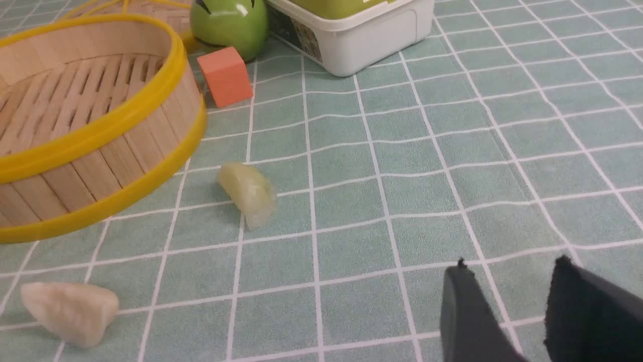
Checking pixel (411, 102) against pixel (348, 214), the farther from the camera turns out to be pixel (411, 102).
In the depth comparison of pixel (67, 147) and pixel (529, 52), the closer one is pixel (67, 147).
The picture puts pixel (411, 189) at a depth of 31 cm.
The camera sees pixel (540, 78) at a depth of 39 cm.
